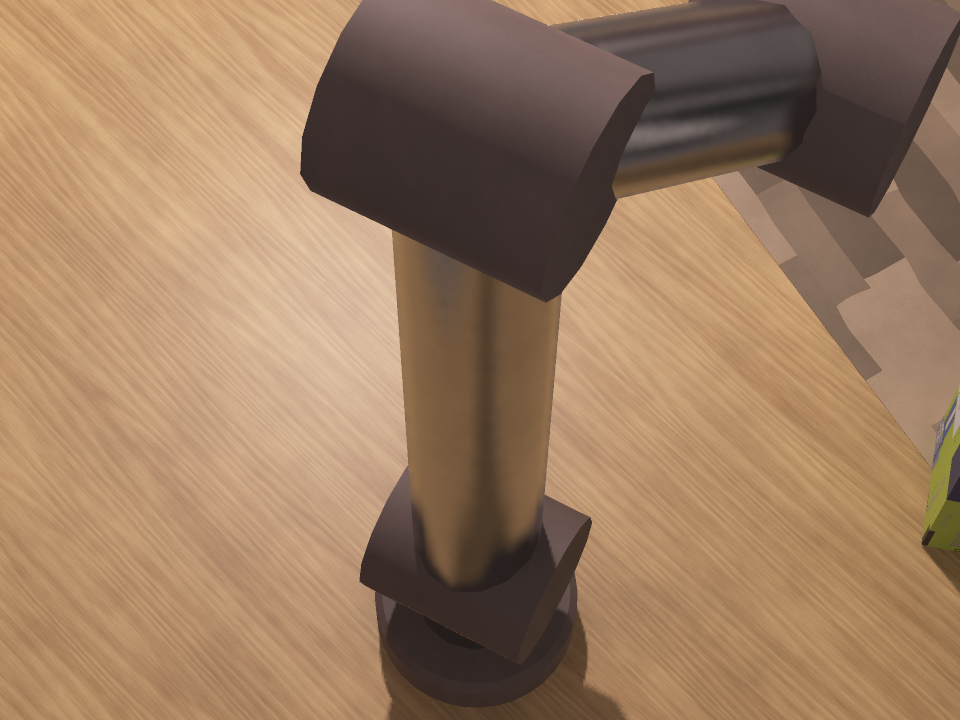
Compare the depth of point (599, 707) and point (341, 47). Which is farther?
point (599, 707)
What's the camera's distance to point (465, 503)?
approximately 35.7 inches
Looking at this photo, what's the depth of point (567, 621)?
approximately 43.3 inches
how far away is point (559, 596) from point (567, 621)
approximately 1.5 inches
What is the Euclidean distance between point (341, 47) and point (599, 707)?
approximately 21.5 inches
